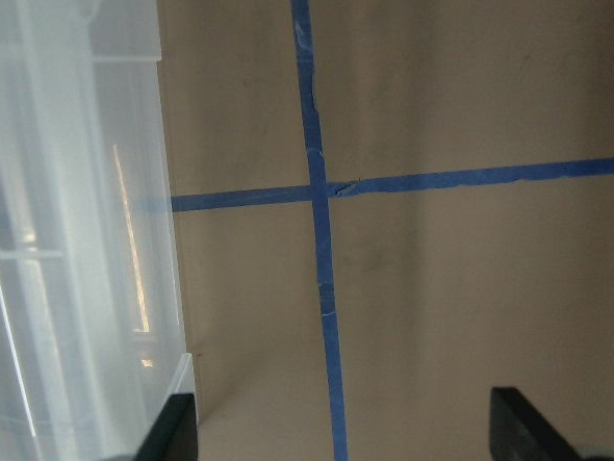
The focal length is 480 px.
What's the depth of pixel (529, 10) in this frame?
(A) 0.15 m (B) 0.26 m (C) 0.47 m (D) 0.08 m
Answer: B
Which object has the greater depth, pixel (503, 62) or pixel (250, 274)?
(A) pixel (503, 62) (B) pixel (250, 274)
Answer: B
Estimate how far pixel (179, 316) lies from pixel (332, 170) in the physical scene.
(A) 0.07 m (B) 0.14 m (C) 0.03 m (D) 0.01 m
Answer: B
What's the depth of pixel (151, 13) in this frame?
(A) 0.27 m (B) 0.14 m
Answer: A
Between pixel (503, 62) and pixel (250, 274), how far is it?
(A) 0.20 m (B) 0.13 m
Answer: A
